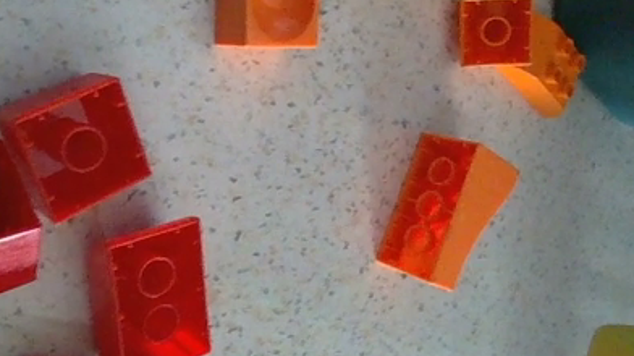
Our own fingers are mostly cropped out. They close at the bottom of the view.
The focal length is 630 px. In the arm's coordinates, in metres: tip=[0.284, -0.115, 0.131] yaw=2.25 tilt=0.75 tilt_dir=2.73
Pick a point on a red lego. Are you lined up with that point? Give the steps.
Red lego: pixel (71, 133)
Going straight down, the gripper lands at: (45, 211)
Offset right in the image: about 0.009 m
Offset up in the image: about 0.020 m
Image right, in the arm's axes = (cos(yaw), sin(yaw)) = (cos(2.25), sin(2.25)) = (-0.628, 0.778)
Image up, in the arm's axes = (-sin(yaw), cos(yaw)) = (-0.778, -0.628)
Move = offset right * image right + offset up * image up = 0.009 * (-0.628, 0.778) + 0.020 * (-0.778, -0.628) = (-0.021, -0.006) m
Target = tip + move = (0.284, -0.115) + (-0.021, -0.006) = (0.263, -0.121) m
Distance to move = sqrt((-0.021)^2 + (-0.006)^2) = 0.022 m
Lined up (within 0.02 m)? 0.022 >= 0.02, so no
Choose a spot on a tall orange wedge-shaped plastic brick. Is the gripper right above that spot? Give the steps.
Tall orange wedge-shaped plastic brick: pixel (460, 182)
Going straight down, the gripper lands at: (45, 211)
Offset right in the image: about 0.175 m
Offset up in the image: about -0.018 m, after correcting for the viewing angle (in raw pixels, the point is above the landing spot)
Image right, in the arm's axes = (cos(yaw), sin(yaw)) = (cos(2.25), sin(2.25)) = (-0.628, 0.778)
Image up, in the arm's axes = (-sin(yaw), cos(yaw)) = (-0.778, -0.628)
Move = offset right * image right + offset up * image up = 0.175 * (-0.628, 0.778) + (-0.018) * (-0.778, -0.628) = (-0.096, 0.147) m
Target = tip + move = (0.284, -0.115) + (-0.096, 0.147) = (0.188, 0.032) m
Distance to move = sqrt((-0.096)^2 + 0.147^2) = 0.176 m
Lined up (within 0.02 m)? 0.176 >= 0.02, so no
